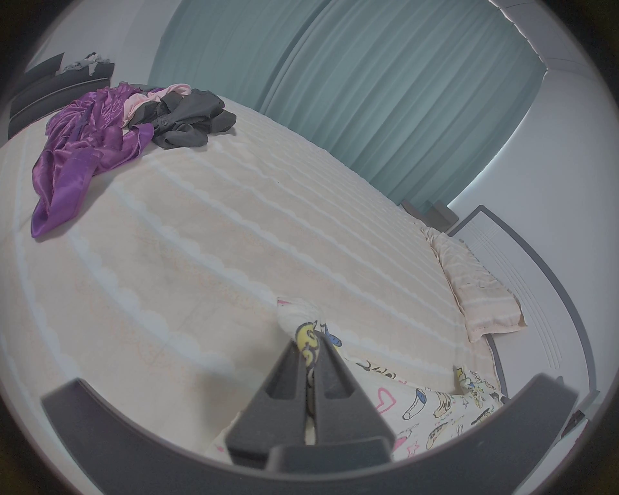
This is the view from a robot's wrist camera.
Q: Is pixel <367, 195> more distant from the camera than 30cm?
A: yep
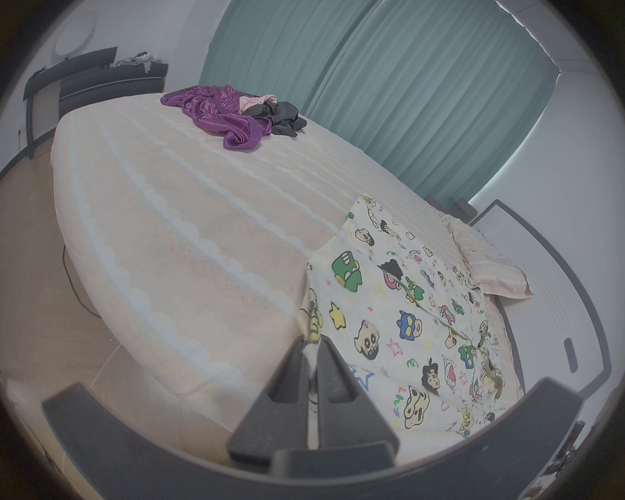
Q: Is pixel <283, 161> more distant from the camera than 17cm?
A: yep
